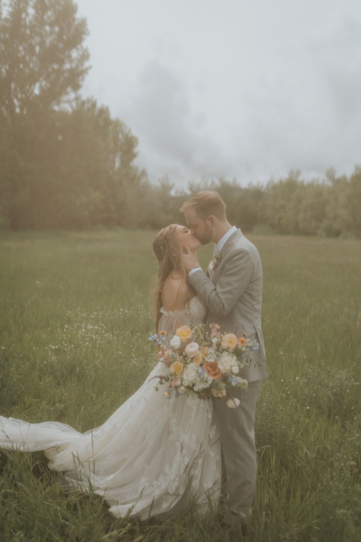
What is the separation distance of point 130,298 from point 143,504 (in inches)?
279

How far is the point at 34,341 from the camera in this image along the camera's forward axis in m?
6.73

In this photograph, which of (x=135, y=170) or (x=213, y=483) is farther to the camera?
(x=135, y=170)

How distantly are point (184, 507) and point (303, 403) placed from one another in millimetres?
2275

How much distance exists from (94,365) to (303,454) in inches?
123

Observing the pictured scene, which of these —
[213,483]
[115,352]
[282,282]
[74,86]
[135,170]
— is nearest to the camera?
[213,483]

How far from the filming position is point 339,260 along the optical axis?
22.1 m

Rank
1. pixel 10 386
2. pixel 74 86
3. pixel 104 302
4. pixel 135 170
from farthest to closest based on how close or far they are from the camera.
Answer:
pixel 135 170
pixel 74 86
pixel 104 302
pixel 10 386

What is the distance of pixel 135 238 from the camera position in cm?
3741

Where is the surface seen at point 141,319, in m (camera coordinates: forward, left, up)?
(8.17, 0.77, -0.95)

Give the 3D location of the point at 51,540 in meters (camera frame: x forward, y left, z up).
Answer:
(2.84, 0.89, -1.85)

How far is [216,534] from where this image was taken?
2789 mm

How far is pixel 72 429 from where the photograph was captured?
158 inches

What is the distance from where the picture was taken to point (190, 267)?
3229 mm

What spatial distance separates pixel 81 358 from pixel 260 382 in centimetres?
351

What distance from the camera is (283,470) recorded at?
354 centimetres

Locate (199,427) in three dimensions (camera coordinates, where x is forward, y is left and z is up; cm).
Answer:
(316, -14, -119)

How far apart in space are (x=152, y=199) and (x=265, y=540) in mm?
62871

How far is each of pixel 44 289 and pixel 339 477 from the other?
8845mm

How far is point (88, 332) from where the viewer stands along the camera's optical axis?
278 inches

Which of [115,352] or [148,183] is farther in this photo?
[148,183]

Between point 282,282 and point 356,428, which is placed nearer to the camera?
point 356,428

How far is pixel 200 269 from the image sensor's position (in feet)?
10.2
